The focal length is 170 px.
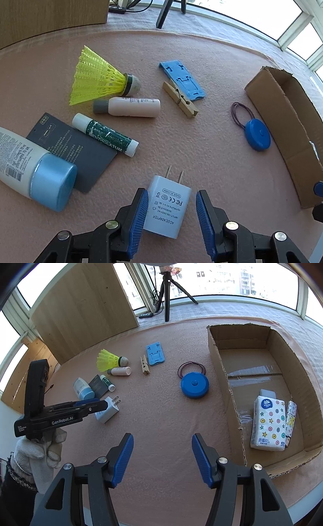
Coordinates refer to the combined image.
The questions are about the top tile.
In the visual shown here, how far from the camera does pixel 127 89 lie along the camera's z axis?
17.7 centimetres

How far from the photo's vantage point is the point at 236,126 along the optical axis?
223mm

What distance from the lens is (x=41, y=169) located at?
0.103 metres

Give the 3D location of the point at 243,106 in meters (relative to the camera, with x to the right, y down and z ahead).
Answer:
(0.133, -0.045, 0.249)

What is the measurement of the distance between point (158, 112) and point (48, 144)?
122mm

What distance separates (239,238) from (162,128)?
0.464 ft

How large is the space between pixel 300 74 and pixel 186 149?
907 mm

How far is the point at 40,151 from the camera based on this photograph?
11.2cm

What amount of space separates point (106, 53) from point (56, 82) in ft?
0.292

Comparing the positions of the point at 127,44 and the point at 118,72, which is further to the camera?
the point at 127,44

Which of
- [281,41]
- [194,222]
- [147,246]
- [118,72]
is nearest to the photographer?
[147,246]

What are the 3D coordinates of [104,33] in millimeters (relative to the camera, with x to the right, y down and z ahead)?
(-105, -181, 255)

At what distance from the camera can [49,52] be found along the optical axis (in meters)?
0.202

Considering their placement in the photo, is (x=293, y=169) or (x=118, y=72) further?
(x=293, y=169)

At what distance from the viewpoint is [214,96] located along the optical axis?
242 millimetres

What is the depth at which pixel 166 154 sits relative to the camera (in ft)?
0.563

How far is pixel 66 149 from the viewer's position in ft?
0.468
